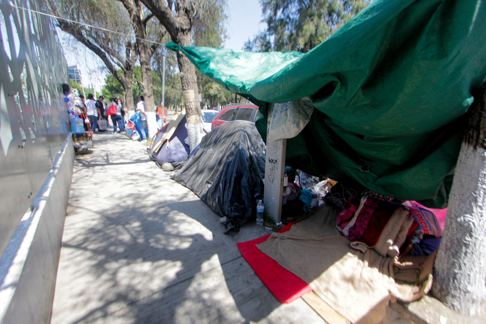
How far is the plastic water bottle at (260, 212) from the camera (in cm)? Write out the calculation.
Edge pixels: (260, 199), (259, 225)
Actual size ≈ 37.8 cm
Size in pixels = √((260 - 259)² + (225 - 199)²) = 26 px
Focal length ≈ 220 px
Distance from the camera = focal length · actual size / size in pixels = 220 · 37.8 / 26 = 319.8 cm
